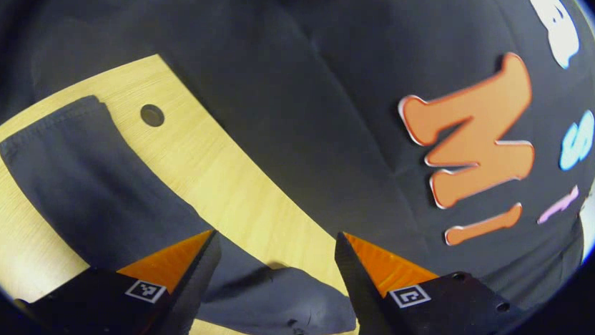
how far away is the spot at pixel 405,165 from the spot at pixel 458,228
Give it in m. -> ~0.345 m
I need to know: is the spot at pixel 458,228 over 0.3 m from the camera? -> yes
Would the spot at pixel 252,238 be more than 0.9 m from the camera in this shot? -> no
